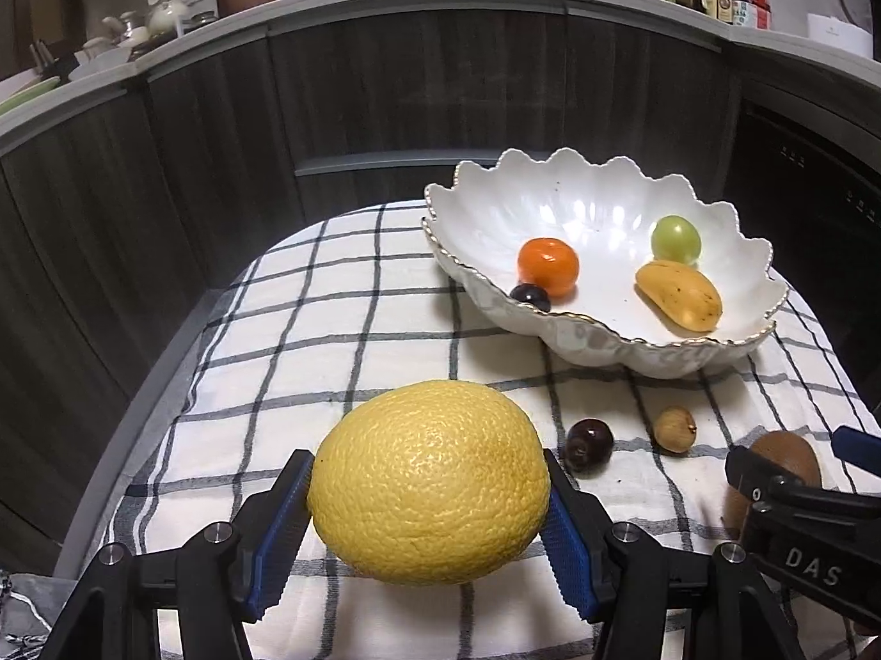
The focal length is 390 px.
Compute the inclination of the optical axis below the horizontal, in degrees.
41
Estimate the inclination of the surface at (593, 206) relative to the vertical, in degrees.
45
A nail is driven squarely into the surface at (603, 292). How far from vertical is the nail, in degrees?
2
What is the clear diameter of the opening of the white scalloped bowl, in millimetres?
271
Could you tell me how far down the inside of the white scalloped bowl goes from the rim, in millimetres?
60
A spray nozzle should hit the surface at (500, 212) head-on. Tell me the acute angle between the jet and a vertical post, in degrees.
50
